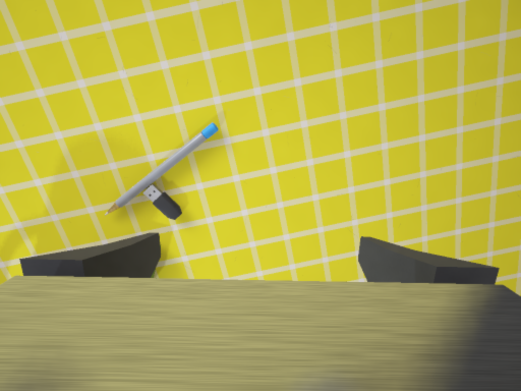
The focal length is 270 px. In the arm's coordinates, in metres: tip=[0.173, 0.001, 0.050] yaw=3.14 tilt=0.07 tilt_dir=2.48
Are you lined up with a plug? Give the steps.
Plug: at (163, 202)
Going straight down, the gripper lands at: (253, 183)
Gap right in the picture ≈ -0.082 m
Gap up in the picture ≈ -0.015 m
Picture right, in the arm's axes = (cos(yaw), sin(yaw)) = (cos(3.14), sin(3.14)) = (-1.000, 0.002)
Picture up, in the arm's axes = (-sin(yaw), cos(yaw)) = (-0.002, -1.000)
Move = gap right · picture right + gap up · picture up = -0.082 · (-1.000, 0.002) + (-0.015) · (-0.002, -1.000) = (0.082, 0.015) m
New position = tip + move = (0.173, 0.001) + (0.082, 0.015) = (0.255, 0.016) m
Distance to move = √(0.082² + 0.015²) = 0.083 m
Lined up (within 0.02 m)? 0.083 ≥ 0.02, so no
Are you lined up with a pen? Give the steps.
Pen: at (164, 167)
Going straight down, the gripper lands at: (253, 183)
Gap right in the picture ≈ -0.078 m
Gap up in the picture ≈ 0.017 m
Picture right, in the arm's axes = (cos(yaw), sin(yaw)) = (cos(3.14), sin(3.14)) = (-1.000, 0.002)
Picture up, in the arm's axes = (-sin(yaw), cos(yaw)) = (-0.002, -1.000)
Move = gap right · picture right + gap up · picture up = -0.078 · (-1.000, 0.002) + 0.017 · (-0.002, -1.000) = (0.078, -0.017) m
New position = tip + move = (0.173, 0.001) + (0.078, -0.017) = (0.251, -0.016) m
Distance to move = √(0.078² + (-0.017)²) = 0.080 m
Lined up (within 0.02 m)? 0.080 ≥ 0.02, so no
